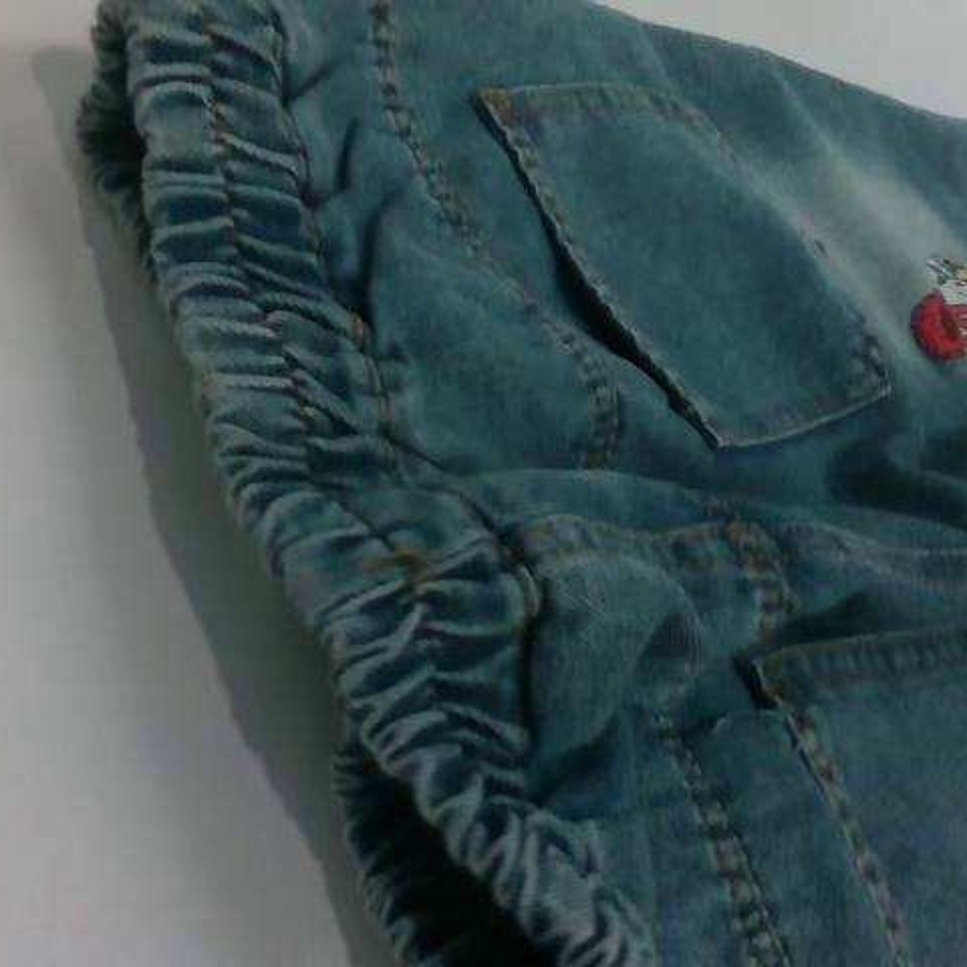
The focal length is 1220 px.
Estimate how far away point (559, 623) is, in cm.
22.5
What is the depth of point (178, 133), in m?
0.251
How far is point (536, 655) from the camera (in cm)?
22.4
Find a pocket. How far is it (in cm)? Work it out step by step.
Pixel: (720, 293)
Opposite edges: (591, 85), (801, 431)
Apparent size = √((801 - 591)² + (431 - 85)²) = 405 px
Real size ≈ 12.2 cm
Distance = focal length × real size / apparent size = 1220 × 12.2 / 405 = 36.8 cm
